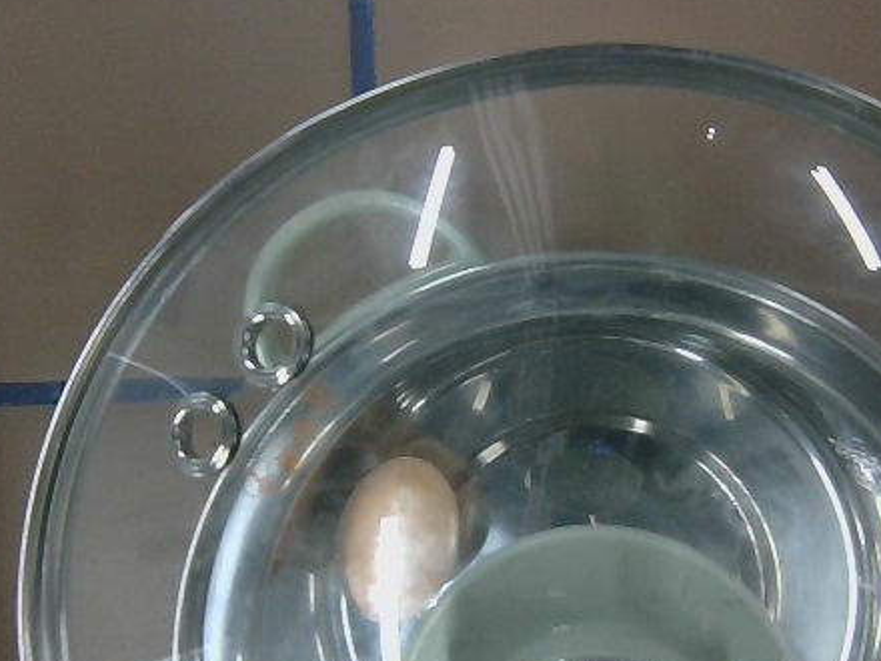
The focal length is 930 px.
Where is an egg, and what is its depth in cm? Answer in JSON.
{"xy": [401, 517], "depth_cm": 28.5}
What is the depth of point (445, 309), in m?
0.252
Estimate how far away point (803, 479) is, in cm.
27.5
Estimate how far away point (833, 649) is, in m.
0.280
